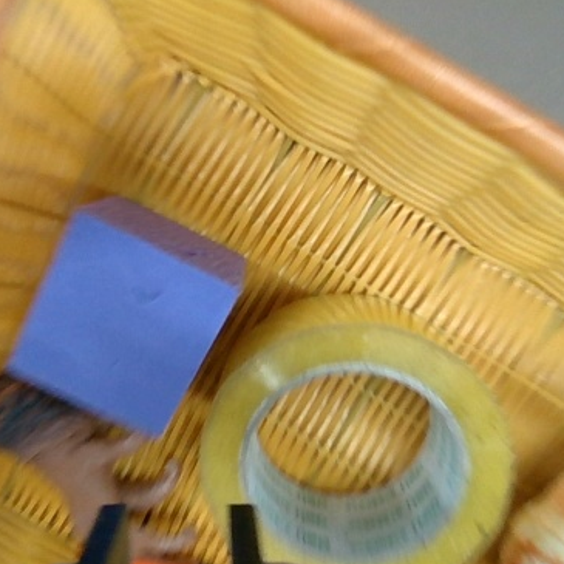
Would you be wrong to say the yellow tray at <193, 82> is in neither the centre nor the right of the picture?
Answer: no
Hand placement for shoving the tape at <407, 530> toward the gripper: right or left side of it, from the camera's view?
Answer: right
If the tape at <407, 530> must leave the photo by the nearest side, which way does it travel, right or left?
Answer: right
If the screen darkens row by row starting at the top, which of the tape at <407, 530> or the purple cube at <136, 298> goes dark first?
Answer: the purple cube
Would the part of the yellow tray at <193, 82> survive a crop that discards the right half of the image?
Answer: yes
